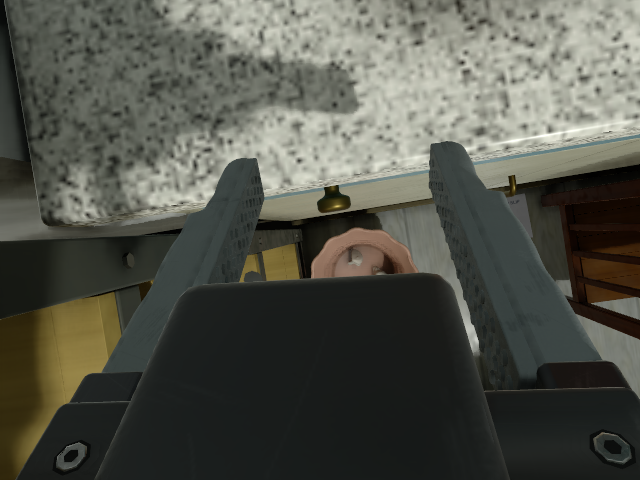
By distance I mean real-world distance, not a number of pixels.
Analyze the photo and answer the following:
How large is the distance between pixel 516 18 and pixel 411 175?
0.676ft

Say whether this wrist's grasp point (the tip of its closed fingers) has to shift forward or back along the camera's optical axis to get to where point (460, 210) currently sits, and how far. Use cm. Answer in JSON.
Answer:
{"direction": "back", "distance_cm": 4.6}

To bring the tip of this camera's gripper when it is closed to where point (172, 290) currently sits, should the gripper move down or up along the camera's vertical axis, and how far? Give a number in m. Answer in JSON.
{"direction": "down", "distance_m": 0.036}

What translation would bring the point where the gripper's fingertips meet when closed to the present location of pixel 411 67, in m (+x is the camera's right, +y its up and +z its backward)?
(0.036, 0.060, -0.060)

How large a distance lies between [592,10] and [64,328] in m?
0.32

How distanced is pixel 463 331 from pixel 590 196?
993mm

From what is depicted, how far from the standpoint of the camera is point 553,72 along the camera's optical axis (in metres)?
0.22

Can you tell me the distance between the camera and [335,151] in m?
0.23

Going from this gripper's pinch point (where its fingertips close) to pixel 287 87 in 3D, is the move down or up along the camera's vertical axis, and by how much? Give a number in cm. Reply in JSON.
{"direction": "up", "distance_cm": 5.2}

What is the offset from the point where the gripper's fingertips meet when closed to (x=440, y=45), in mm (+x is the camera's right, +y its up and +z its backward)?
(50, 70, -58)

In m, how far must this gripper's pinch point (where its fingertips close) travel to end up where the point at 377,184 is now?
0.30

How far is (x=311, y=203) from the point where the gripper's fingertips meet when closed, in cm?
42.4

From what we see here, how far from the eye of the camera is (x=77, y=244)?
0.24 metres

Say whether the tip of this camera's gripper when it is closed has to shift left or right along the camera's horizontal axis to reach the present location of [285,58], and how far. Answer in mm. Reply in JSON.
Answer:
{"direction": "left", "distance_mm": 26}

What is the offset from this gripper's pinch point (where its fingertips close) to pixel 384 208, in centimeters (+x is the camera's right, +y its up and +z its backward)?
(15.2, 5.4, -98.1)

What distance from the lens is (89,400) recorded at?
0.08 metres

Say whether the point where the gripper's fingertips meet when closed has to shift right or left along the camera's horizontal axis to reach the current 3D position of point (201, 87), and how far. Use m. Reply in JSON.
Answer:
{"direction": "left", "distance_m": 0.069}

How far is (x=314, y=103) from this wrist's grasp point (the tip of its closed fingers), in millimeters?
79

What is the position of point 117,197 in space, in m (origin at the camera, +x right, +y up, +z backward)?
(-0.106, 0.022, -0.241)

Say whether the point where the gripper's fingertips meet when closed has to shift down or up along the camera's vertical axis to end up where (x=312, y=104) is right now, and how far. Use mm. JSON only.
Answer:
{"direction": "up", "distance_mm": 43}
